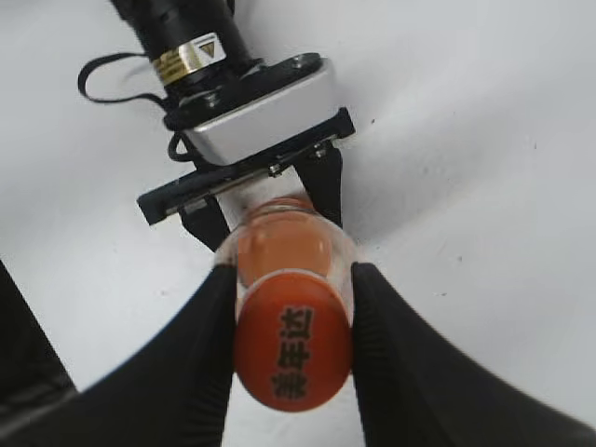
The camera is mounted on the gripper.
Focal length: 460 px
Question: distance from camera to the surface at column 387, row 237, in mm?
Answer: 339 mm

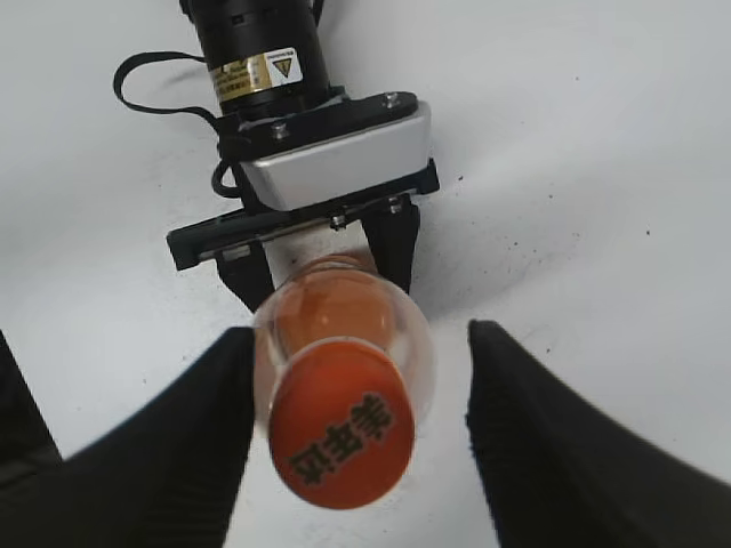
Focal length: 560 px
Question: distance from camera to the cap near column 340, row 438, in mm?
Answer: 105 mm

